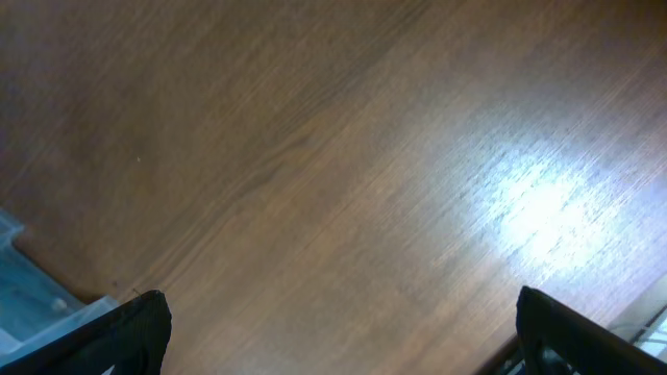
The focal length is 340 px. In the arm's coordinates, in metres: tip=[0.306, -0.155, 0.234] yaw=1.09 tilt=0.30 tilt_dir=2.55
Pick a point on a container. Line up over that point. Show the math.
Container: pixel (30, 306)
Spot straight below the gripper: (323, 190)
Error right in the image ≈ -0.269 m
Error up in the image ≈ -0.105 m
Image right, in the arm's axes = (cos(yaw), sin(yaw)) = (cos(1.09), sin(1.09)) = (0.462, 0.887)
Image up, in the arm's axes = (-sin(yaw), cos(yaw)) = (-0.887, 0.462)
Move = error right × image right + error up × image up = -0.269 × (0.462, 0.887) + (-0.105) × (-0.887, 0.462) = (-0.031, -0.287) m
Target = tip + move = (0.306, -0.155) + (-0.031, -0.287) = (0.275, -0.442) m
Distance to move = √((-0.031)² + (-0.287)²) = 0.289 m
Lined up to begin with (within 0.02 m)? 0.289 ≥ 0.02, so no
